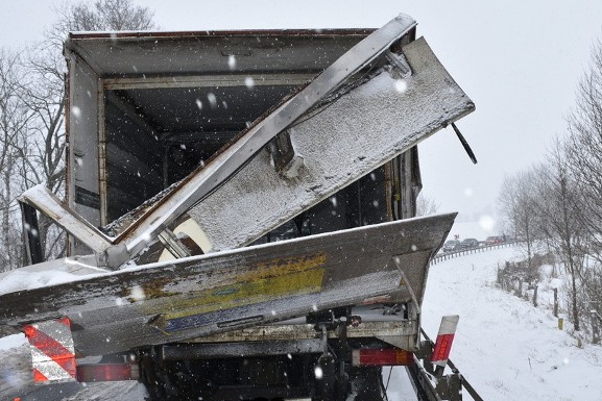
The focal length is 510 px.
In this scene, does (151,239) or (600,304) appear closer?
(151,239)

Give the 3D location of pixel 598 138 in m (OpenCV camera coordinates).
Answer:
(7.68, -1.63, 12.68)

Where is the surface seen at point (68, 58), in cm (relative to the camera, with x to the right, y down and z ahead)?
(-167, -102, 397)

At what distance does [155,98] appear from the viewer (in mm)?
5061

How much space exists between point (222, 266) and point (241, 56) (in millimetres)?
2396

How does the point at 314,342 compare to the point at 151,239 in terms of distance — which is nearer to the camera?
the point at 151,239

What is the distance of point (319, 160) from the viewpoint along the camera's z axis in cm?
312

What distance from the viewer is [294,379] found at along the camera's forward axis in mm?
4069

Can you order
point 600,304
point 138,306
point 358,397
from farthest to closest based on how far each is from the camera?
point 600,304 > point 358,397 > point 138,306

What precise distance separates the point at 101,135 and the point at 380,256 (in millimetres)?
2718

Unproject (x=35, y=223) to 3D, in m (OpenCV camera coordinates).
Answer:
(-1.74, 0.16, 3.58)

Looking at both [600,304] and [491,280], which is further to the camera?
[491,280]

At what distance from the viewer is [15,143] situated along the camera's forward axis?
1991 cm

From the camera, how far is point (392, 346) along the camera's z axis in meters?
3.67

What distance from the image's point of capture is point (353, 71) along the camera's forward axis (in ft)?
10.3

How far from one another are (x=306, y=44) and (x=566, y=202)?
13274 millimetres

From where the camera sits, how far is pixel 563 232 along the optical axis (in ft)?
48.5

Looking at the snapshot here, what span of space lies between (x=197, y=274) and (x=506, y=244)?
67718 millimetres

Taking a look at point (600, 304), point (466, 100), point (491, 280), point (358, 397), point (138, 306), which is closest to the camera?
point (138, 306)

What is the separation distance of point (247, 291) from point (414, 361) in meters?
1.83

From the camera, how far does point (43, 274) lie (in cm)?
237

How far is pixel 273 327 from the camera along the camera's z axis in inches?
141

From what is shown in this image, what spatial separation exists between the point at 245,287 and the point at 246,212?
0.58 m
